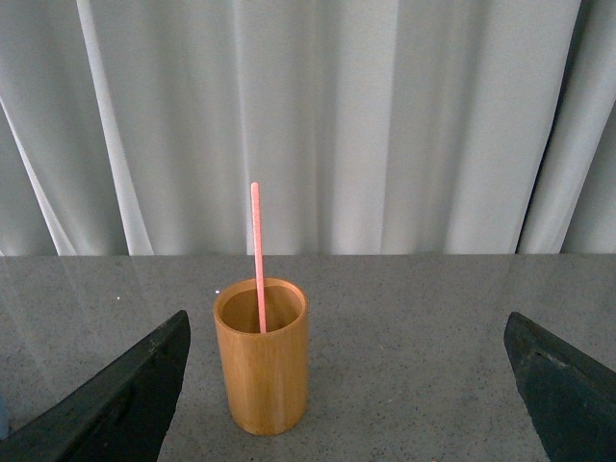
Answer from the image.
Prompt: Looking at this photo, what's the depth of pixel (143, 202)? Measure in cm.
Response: 59.6

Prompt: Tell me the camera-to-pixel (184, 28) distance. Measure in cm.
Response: 50.1

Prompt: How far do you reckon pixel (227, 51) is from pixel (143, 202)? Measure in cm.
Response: 26.0

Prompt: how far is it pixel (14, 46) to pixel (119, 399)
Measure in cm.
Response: 59.9

